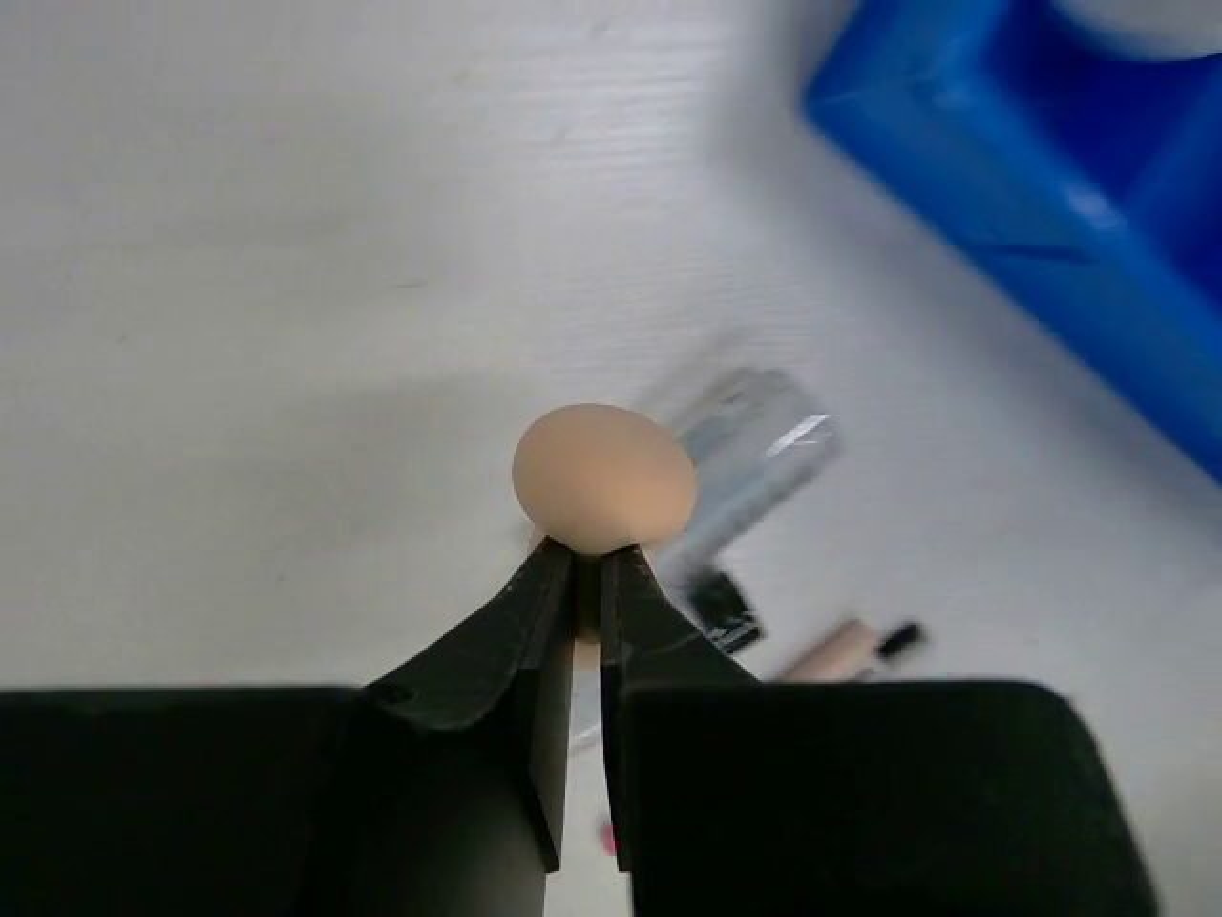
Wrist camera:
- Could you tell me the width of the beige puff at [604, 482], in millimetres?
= 36
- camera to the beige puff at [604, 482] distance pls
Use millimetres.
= 138
